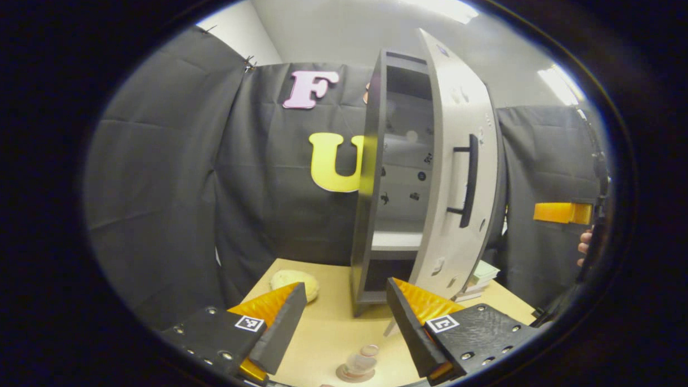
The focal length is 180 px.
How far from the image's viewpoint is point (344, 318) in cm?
49.4

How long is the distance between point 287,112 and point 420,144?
719mm

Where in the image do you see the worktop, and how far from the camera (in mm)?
(331, 326), 447 mm

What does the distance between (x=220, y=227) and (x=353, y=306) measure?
82.2 cm

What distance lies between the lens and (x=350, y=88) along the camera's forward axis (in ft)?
2.952

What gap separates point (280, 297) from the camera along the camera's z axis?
105mm

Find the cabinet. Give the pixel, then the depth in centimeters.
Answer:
(375,176), 41.5 centimeters

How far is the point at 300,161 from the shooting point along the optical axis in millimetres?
855

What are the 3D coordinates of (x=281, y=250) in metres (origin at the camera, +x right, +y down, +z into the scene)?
(-0.346, 0.355, 0.890)

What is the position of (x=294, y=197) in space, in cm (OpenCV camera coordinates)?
(-24.1, 2.3, 84.5)

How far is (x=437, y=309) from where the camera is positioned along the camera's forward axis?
0.077 meters

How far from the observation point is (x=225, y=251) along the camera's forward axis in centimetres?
81.9

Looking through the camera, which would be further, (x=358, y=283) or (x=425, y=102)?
(x=425, y=102)

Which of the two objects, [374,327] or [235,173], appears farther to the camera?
[235,173]

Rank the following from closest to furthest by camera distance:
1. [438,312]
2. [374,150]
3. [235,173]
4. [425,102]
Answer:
[438,312]
[374,150]
[425,102]
[235,173]

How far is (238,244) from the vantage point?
0.846 metres

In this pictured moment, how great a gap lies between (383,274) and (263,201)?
2.281ft

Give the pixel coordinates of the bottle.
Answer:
[359,363]

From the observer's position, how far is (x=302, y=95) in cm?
87.2

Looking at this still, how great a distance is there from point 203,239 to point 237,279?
0.405m
